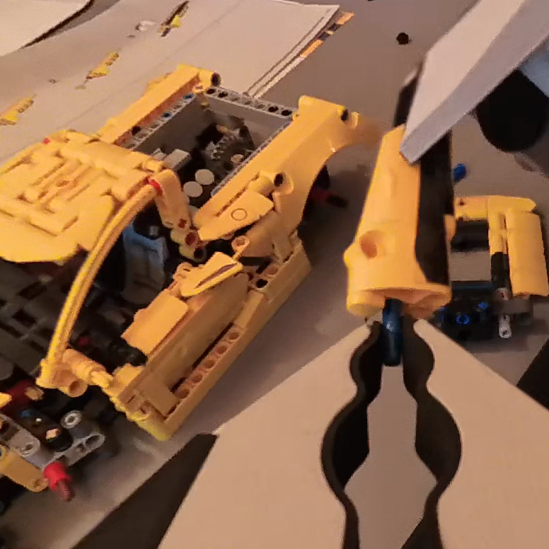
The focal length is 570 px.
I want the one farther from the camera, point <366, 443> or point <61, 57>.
point <61, 57>
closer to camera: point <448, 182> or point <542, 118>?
point <448, 182>
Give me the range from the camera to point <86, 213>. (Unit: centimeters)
22.9
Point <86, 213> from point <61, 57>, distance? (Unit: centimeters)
28.5
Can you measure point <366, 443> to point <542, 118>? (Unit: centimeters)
13.0
